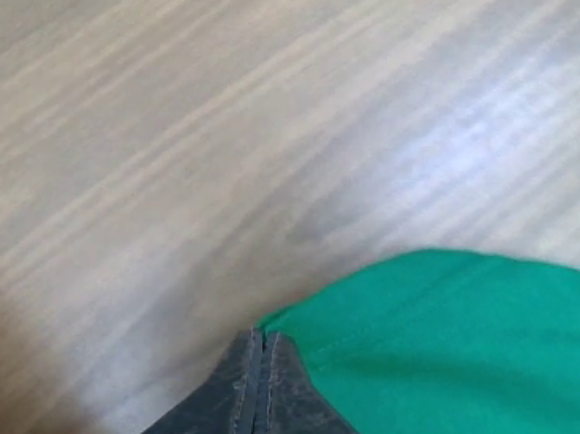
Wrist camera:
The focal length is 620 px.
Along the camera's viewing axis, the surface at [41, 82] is 219 millimetres out.
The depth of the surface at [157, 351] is 213 millimetres.
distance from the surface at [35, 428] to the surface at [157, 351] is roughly 49 millimetres
